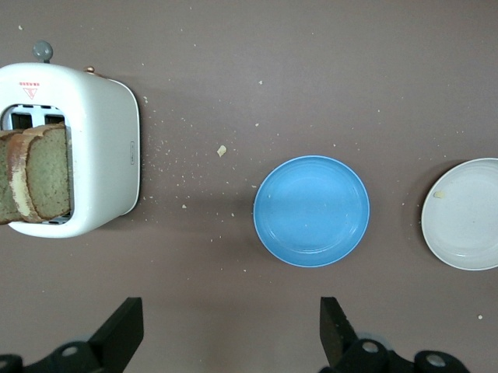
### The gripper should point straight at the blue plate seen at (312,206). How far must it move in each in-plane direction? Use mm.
117 millimetres right, 1 millimetre up

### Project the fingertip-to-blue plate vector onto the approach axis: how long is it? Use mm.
around 370 millimetres

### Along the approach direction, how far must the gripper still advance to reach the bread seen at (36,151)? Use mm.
around 166 millimetres

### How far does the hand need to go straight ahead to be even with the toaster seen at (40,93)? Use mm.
around 210 millimetres

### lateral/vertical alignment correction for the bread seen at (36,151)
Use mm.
221 millimetres left, 89 millimetres up

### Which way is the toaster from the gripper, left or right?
left

